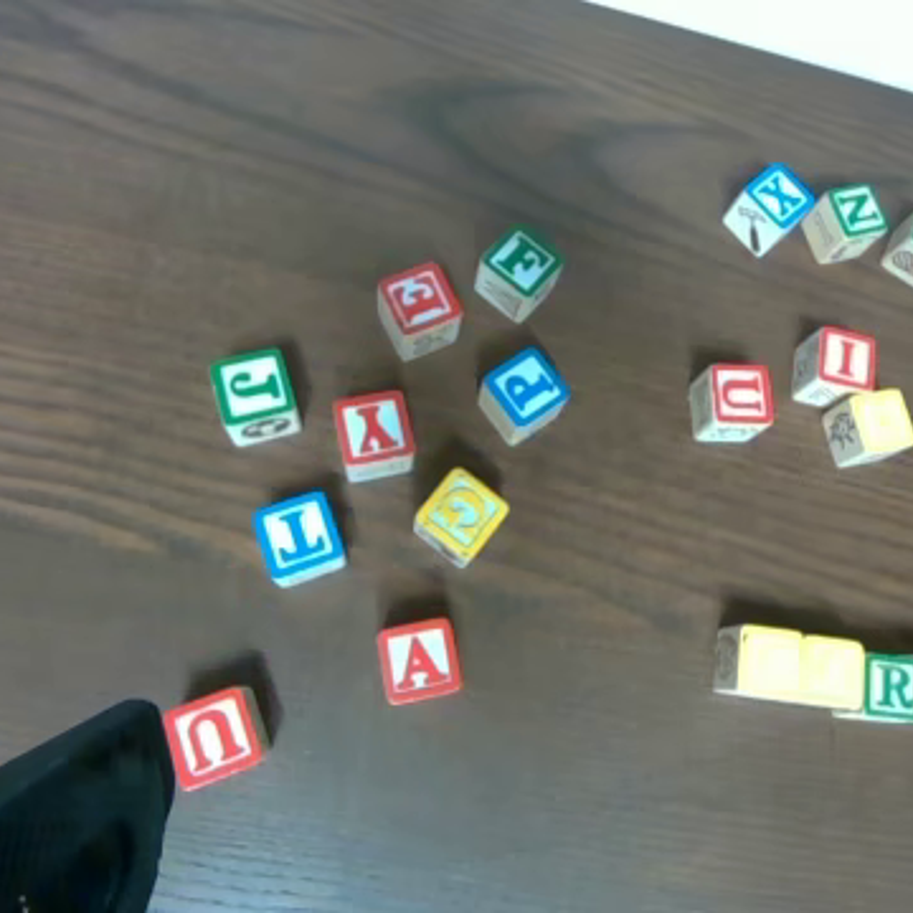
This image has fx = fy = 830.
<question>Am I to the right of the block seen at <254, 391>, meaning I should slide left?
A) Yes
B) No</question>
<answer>A</answer>
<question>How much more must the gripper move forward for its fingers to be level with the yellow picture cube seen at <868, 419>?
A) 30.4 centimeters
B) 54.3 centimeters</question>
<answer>A</answer>
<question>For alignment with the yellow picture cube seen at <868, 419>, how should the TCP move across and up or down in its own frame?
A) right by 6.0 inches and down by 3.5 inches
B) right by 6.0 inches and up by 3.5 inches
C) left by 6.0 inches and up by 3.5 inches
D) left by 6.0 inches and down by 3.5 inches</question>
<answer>A</answer>
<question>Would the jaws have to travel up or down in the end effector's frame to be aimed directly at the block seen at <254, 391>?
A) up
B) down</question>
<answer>B</answer>
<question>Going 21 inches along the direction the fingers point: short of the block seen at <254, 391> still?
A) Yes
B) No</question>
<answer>B</answer>
